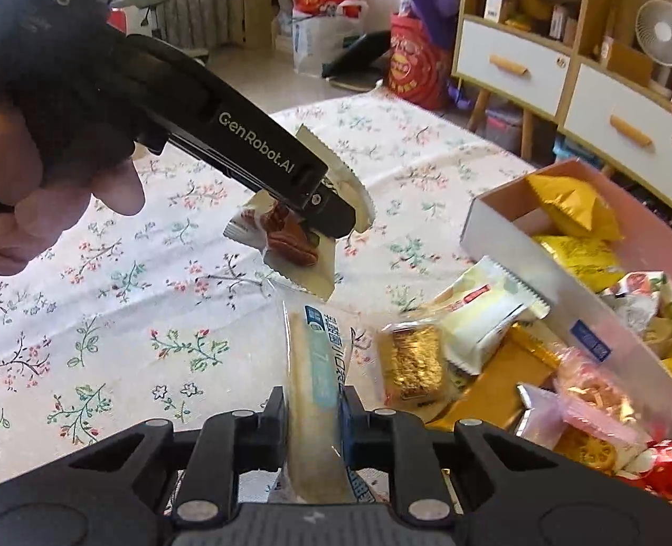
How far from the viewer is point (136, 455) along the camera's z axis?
0.066m

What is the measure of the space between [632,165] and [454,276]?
873mm

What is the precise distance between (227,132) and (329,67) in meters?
1.555

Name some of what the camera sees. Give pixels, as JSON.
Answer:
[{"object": "clear wrapped bar", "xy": [319, 395]}]

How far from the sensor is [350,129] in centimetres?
47.4

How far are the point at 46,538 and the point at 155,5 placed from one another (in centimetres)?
206.0

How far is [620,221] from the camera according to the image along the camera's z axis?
1.077 feet

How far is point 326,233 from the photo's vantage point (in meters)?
0.174

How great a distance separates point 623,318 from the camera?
22.1 cm

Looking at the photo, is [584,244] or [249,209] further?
[584,244]

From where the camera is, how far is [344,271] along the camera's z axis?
0.292m

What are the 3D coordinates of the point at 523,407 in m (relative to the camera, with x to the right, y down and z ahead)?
(0.107, 0.074, 0.195)

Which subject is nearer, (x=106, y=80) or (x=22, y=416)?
(x=106, y=80)

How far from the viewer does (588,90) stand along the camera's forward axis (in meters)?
0.780

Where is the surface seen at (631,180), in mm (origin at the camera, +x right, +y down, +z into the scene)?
(804, -269, 826)

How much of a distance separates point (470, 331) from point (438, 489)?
181 mm

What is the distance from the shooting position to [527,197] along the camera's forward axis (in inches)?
12.67

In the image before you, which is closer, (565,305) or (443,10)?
(565,305)
